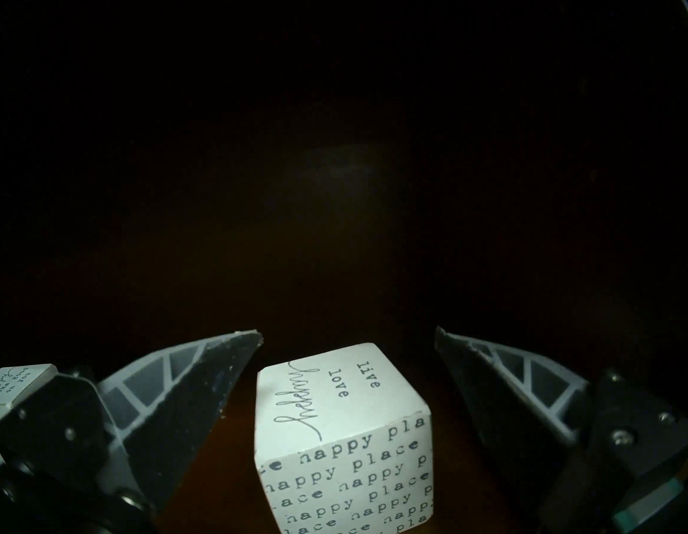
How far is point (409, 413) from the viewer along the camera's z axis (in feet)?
0.39

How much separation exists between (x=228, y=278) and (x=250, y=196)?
97 mm

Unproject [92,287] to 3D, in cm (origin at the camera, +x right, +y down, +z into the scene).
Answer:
(-32.0, 2.8, 32.5)

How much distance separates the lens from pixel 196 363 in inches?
3.15

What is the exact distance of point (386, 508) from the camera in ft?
0.40

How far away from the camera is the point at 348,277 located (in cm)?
33.2

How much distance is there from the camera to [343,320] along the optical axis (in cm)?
34.1

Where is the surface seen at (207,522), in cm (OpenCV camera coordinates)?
(-8.1, 15.2, 14.2)

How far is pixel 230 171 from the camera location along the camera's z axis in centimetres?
30.7

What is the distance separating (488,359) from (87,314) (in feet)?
1.50

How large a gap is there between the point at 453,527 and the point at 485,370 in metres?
0.12

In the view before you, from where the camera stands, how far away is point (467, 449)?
6.86 inches

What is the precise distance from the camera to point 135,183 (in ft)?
1.00

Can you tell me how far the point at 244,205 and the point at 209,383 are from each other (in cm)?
26.1

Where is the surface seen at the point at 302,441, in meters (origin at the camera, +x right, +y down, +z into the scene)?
(-0.017, 0.070, 0.111)

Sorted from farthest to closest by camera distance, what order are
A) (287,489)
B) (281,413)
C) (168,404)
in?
1. (281,413)
2. (287,489)
3. (168,404)

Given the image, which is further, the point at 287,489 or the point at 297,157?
the point at 297,157

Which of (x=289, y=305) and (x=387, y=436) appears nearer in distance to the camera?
(x=387, y=436)

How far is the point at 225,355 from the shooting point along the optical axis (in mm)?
94

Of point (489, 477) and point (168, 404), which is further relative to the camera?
point (489, 477)

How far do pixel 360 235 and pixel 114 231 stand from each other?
294mm

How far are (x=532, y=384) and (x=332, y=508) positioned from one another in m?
0.10

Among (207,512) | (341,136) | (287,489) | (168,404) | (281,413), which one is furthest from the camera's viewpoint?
(341,136)
